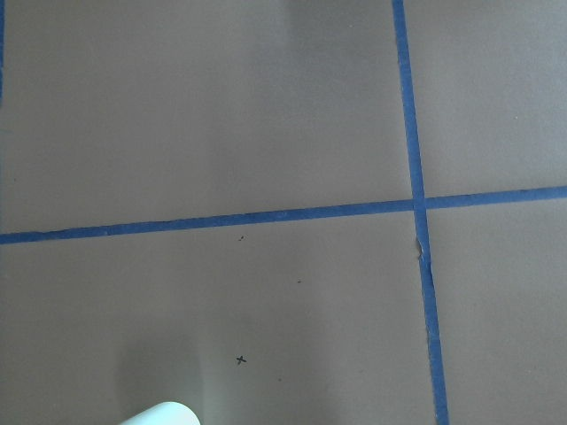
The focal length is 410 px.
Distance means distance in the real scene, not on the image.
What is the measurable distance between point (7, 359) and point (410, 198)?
1.308 ft

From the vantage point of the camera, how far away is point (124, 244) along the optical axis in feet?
1.25

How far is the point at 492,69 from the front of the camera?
363 millimetres

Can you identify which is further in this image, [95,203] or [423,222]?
[95,203]

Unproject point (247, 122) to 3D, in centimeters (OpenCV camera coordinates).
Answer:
(-3.4, -8.2, 38.1)

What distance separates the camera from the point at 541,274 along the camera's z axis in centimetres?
34.1

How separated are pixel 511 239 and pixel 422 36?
0.645 ft

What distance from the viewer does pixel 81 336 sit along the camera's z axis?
375mm

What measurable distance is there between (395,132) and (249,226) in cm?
15.6

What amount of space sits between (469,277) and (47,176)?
0.40 metres

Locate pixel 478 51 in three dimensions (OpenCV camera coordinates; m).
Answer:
(0.174, -0.143, 0.366)

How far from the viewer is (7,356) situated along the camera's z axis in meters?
0.38

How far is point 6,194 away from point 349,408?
378 mm

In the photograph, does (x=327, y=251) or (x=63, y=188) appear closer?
(x=327, y=251)

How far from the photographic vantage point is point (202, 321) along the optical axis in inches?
14.40

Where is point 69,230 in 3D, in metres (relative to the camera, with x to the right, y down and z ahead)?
(-0.203, 0.018, 0.387)

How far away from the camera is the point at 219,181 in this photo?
1.239ft

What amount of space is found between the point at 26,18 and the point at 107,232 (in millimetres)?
242

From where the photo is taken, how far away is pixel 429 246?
353 mm

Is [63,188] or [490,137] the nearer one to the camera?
[490,137]

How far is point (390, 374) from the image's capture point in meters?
0.34
